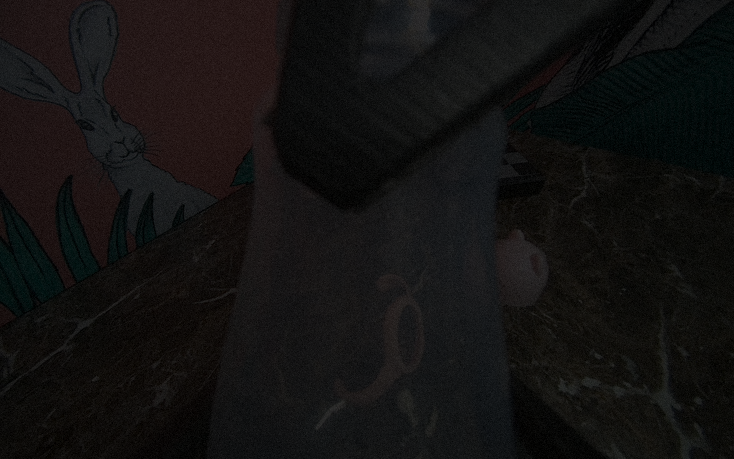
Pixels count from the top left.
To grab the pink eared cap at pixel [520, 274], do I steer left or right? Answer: right
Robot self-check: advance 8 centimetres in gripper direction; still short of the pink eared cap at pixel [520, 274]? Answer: yes
